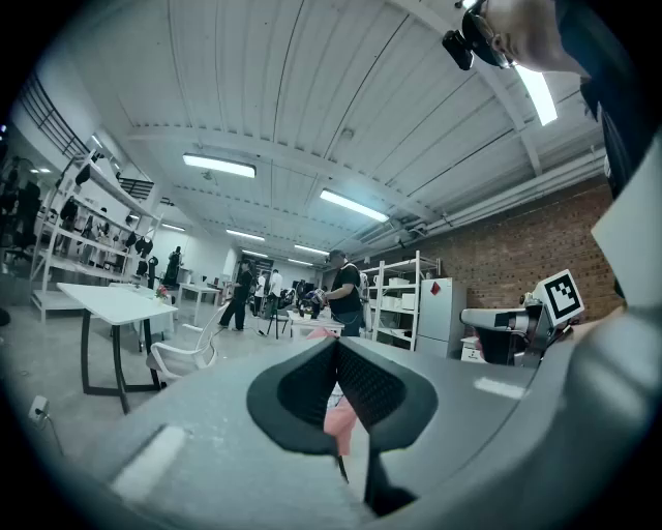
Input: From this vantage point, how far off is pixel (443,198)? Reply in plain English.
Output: That's 2.28 metres.
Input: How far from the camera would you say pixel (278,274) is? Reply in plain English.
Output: 4.88 metres from the camera.
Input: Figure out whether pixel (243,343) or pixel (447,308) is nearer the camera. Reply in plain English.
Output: Pixel (447,308) is closest.
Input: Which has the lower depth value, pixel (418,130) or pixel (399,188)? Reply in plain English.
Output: Pixel (418,130) sits closer.
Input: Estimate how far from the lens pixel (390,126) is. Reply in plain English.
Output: 1.36 metres.
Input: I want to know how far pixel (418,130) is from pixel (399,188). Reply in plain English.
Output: I get 1.06 metres.
